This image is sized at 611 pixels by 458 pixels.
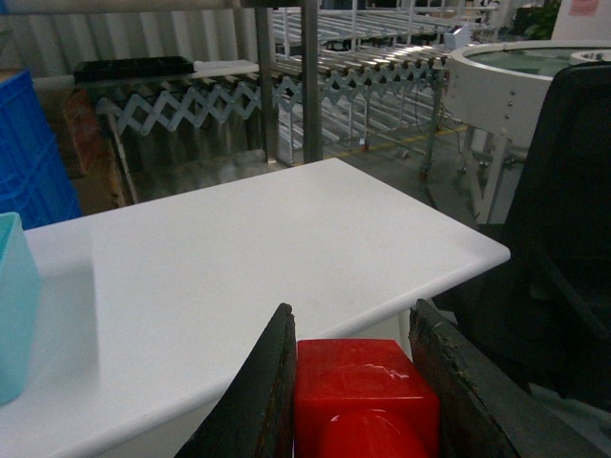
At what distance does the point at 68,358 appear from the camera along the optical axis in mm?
421

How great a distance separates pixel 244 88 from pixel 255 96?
6.1 centimetres

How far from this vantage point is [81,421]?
14.09 inches

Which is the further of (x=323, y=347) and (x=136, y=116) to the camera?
(x=136, y=116)

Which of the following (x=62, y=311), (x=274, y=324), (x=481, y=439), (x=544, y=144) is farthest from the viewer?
(x=544, y=144)

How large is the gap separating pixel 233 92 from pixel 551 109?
1.41 metres

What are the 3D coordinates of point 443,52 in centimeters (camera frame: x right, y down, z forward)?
(83.8, -116.7, 238.6)

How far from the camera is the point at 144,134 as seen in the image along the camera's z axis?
1599 millimetres

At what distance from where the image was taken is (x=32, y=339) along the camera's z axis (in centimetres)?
44.5

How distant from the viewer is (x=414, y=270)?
550 mm

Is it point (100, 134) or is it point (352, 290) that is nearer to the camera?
point (352, 290)

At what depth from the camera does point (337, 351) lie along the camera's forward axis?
94 mm

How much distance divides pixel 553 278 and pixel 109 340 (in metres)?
0.75

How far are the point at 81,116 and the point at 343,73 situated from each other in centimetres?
127.1

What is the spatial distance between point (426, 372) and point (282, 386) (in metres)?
0.03

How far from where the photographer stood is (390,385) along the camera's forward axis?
0.08 metres

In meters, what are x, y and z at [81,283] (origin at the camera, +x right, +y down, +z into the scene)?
(-0.317, 0.063, 0.532)

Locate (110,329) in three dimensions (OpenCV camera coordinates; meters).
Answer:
(-0.237, 0.109, 0.456)

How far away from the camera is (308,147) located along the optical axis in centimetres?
127.8

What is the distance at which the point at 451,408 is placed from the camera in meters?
0.07

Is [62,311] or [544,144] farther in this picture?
[544,144]

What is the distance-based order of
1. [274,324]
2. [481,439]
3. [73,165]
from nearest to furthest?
[481,439] < [274,324] < [73,165]
